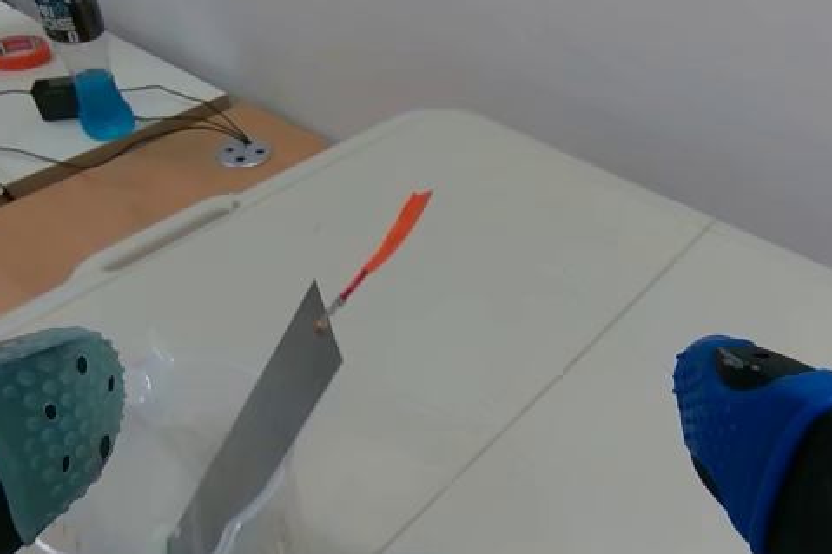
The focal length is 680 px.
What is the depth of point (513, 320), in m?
0.43
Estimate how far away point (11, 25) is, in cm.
116.3
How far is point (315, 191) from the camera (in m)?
0.50
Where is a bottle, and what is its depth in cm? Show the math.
Location: (66, 4)
Endpoints: (58, 53), (107, 36)
Apparent size = sqrt((107 - 58)^2 + (53 - 36)^2) = 52 px
Actual size ≈ 6.4 cm
Depth = focal length * actual size / apparent size = 680 * 6.4 / 52 = 83.7 cm
